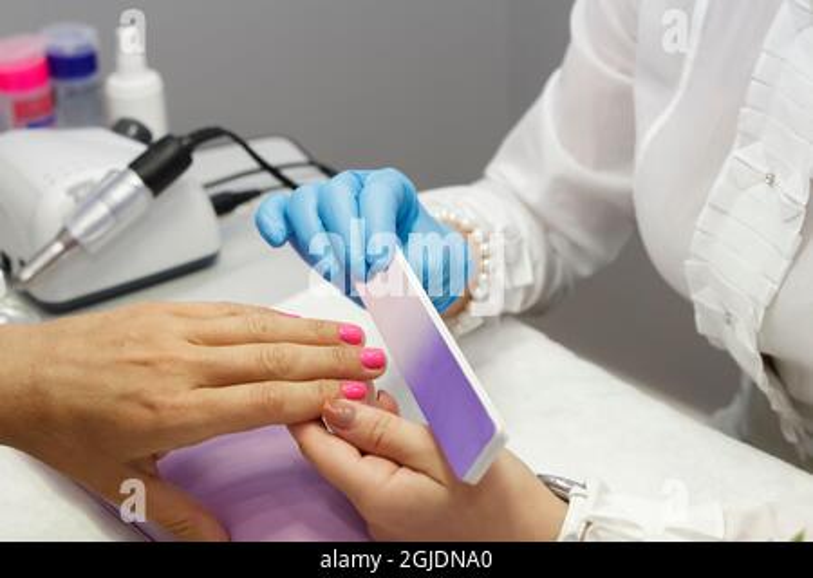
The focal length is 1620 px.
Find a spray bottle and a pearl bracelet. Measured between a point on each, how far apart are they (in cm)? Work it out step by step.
Spray bottle: pixel (136, 82), depth ≈ 114.7 cm
Pearl bracelet: pixel (483, 268), depth ≈ 104.7 cm
Gap across the image ≈ 27.5 cm
Depth gap = 114.7 − 104.7 = 10.0 cm
Total distance = √(gap across the image² + depth gap²) = √(27.5² + 10.0²) = 29.3 cm
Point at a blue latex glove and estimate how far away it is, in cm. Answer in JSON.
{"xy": [367, 232], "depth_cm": 90.8}
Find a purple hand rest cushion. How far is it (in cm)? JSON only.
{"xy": [264, 490], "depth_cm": 86.4}
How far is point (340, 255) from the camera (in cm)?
90.6
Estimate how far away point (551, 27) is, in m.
1.444
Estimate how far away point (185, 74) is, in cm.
123.5
